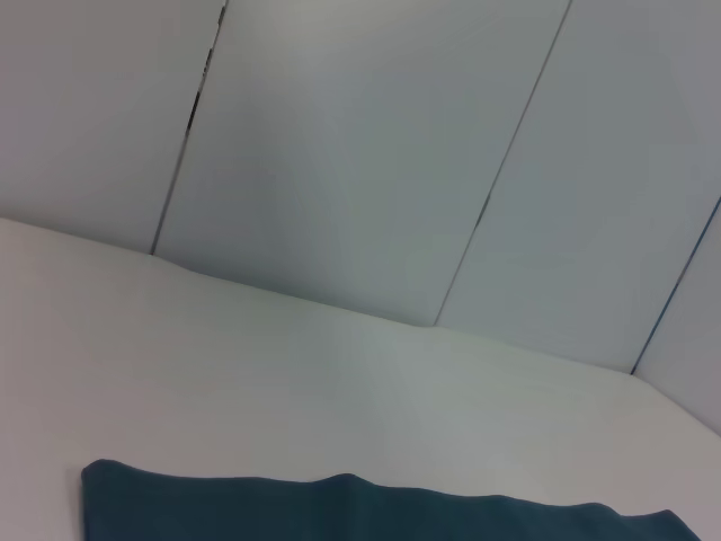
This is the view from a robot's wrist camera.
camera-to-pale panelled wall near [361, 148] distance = 0.838m
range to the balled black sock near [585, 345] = not found
